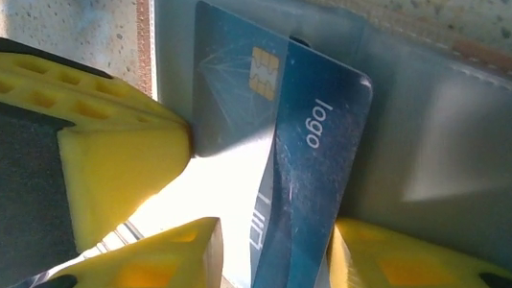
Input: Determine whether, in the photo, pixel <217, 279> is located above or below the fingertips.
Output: below
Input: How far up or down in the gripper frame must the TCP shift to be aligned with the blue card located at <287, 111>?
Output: 3.0 cm up
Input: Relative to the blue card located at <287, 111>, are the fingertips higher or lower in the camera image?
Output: lower
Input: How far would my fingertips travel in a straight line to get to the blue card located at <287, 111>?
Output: 3.1 cm
